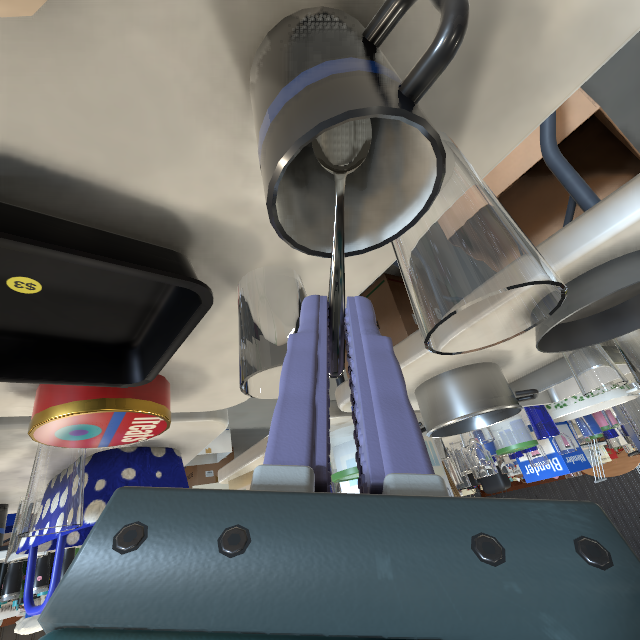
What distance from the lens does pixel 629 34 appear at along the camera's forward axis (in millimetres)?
214

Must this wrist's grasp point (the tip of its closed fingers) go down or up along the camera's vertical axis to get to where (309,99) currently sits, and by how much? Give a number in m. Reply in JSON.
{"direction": "up", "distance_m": 0.079}

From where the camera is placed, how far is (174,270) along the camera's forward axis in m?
0.263

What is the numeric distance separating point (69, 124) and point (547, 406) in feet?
4.341

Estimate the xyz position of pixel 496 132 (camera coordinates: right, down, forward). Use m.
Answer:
(0.124, -0.132, 0.254)

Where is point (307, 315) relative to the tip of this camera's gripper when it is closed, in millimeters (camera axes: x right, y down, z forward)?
(-13, 2, -23)

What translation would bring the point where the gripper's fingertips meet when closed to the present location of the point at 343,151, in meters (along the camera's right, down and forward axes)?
(0.004, -0.079, 0.010)

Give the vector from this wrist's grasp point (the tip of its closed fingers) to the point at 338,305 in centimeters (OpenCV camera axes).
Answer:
(0.1, -0.3, 0.0)

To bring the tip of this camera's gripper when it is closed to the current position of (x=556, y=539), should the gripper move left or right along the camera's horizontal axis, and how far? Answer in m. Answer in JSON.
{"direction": "right", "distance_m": 0.028}

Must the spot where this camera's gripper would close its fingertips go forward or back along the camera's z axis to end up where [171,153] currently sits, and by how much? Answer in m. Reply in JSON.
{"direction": "forward", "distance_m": 0.050}

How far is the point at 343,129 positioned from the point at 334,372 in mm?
119

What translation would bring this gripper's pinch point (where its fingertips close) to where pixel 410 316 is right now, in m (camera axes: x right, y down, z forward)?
(0.396, -0.012, 1.446)

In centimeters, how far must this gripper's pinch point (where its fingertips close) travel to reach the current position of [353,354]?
4.8

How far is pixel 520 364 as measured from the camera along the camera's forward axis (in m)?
0.785

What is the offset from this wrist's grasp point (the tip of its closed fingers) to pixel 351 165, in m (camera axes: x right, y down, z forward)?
(0.007, -0.070, 0.005)

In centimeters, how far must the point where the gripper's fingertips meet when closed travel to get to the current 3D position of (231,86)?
13.6

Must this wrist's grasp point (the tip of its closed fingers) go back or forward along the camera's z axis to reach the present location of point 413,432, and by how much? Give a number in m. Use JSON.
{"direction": "back", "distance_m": 0.081}

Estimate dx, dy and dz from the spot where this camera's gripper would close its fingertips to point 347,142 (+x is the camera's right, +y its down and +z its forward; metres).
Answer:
(0.006, -0.084, 0.011)

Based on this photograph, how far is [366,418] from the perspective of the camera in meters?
0.092
